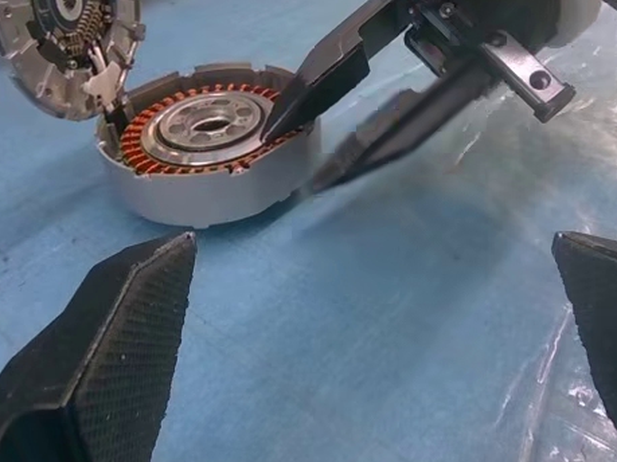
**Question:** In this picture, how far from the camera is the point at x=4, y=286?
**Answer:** 20.9 centimetres.

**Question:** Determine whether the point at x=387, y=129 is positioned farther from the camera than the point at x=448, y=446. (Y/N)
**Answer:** Y.

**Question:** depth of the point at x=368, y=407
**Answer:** 15.2 centimetres.

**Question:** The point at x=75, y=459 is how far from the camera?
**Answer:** 6.3 centimetres.

